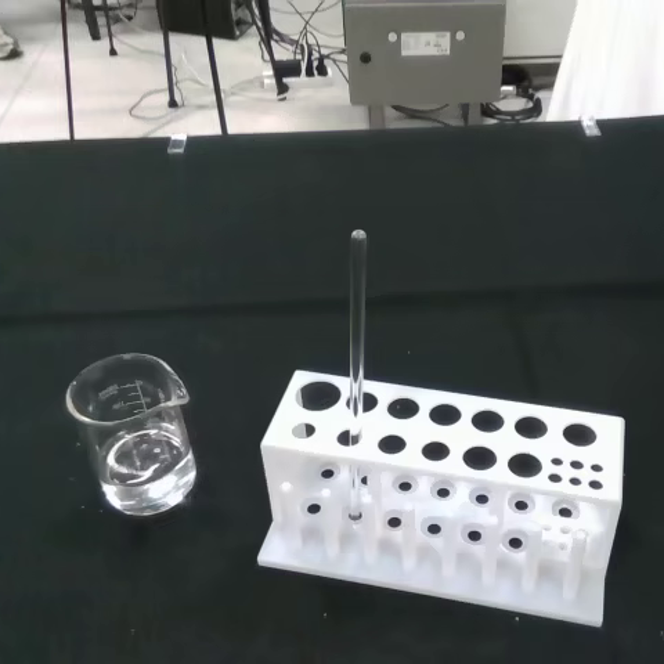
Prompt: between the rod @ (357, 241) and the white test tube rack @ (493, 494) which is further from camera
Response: the white test tube rack

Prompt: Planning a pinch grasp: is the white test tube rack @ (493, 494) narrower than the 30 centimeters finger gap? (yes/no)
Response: yes

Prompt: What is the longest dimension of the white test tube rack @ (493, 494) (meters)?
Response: 0.226 meters

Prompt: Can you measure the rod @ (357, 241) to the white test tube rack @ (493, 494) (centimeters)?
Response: 19.2 centimeters

